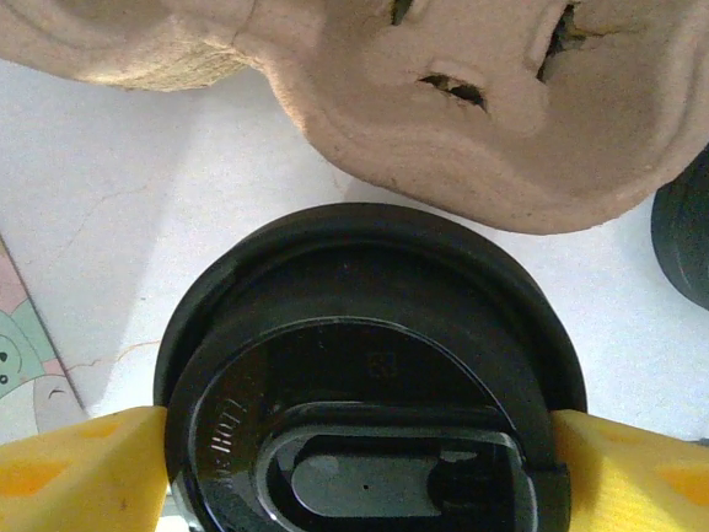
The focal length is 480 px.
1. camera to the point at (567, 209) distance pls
Approx. 4.4 inches
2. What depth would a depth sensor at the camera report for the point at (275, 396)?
Approx. 3.3 inches
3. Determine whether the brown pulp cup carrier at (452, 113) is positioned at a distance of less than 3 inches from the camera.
No
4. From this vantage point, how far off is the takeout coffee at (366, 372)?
Approx. 3.2 inches
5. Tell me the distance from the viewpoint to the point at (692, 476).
Approx. 2.8 inches
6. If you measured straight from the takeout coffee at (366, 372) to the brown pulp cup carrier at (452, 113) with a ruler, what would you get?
Approx. 2.9 inches
